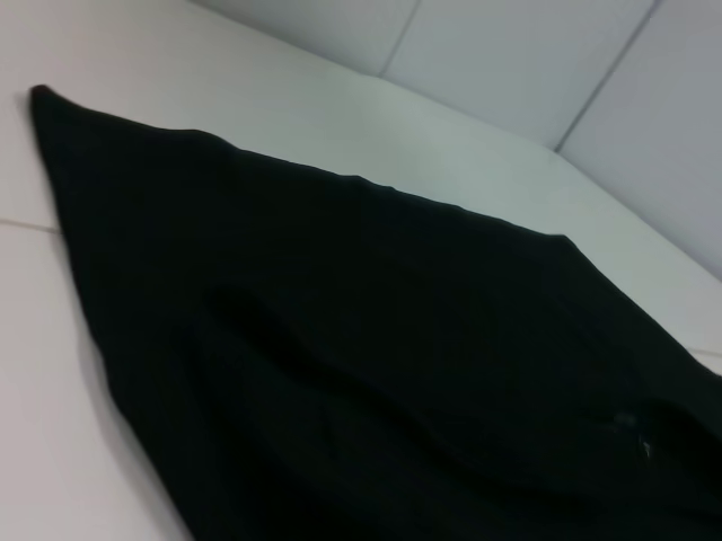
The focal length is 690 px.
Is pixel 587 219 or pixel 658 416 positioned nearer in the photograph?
pixel 658 416

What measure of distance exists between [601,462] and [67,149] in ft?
1.07

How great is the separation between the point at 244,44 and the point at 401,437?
591 mm

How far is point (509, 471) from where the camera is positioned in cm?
30.7

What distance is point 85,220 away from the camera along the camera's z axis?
0.33m

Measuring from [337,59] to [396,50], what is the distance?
0.09 m

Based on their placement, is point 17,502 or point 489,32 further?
point 489,32

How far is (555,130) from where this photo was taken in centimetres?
112.9

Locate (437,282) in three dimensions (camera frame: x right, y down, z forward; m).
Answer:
(0.055, 0.005, 0.454)

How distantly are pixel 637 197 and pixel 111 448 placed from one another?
950 mm

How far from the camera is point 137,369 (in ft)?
0.84

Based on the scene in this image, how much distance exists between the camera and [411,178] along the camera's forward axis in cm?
64.8

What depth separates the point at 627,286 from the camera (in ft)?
2.22

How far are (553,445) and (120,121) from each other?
31.8cm

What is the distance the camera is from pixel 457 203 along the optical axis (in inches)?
25.59

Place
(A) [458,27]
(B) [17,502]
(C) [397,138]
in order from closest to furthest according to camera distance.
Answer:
(B) [17,502] → (C) [397,138] → (A) [458,27]

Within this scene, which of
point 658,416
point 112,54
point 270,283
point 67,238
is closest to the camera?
point 67,238

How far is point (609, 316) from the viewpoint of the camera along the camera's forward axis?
1.783ft

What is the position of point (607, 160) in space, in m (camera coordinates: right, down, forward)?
(0.390, -0.177, 1.065)

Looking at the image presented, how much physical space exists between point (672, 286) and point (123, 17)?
622 millimetres

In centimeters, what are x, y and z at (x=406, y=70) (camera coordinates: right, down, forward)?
(7.4, -28.9, 96.9)

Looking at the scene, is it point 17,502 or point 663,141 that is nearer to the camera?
point 17,502

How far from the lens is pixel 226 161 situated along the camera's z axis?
0.46 meters
